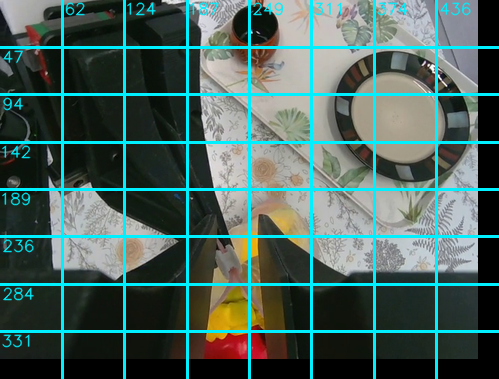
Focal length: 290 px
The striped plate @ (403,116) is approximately 221 millimeters in width.
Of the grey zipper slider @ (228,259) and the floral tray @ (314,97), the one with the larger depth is the floral tray.
